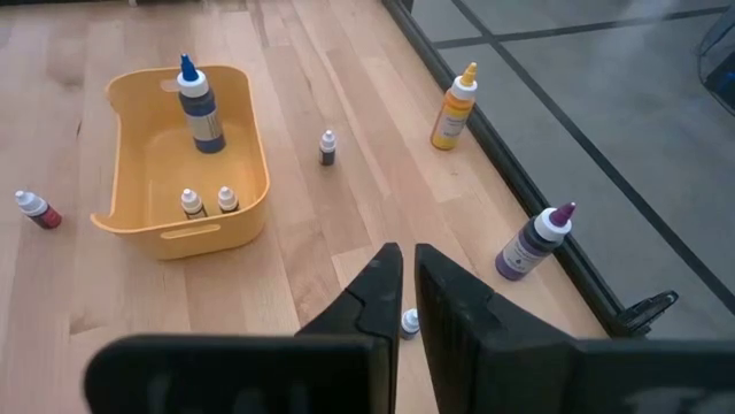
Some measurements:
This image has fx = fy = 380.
<question>Which direction, right or left, do you sweep the small bottle at (37, 208) to get it closer to the gripper, as the camera sees it?
[1] right [2] left</question>
<answer>1</answer>
<question>If the image is given a quarter turn clockwise, would the taller blue-labelled bottle at (195, 92) end up above or below the small bottle at (37, 208)?
[1] below [2] above</question>
<answer>1</answer>
<question>In standard image coordinates, where y grows downward, which of the small bottle at (37, 208) or the taller blue-labelled bottle at (195, 92) has the smaller y value?
[1] the taller blue-labelled bottle [2] the small bottle</question>
<answer>1</answer>
<question>If the photo were read like a map with north at the top, which of the taller blue-labelled bottle at (195, 92) or the small bottle at (37, 208) would be further south?
[1] the small bottle [2] the taller blue-labelled bottle</question>
<answer>1</answer>
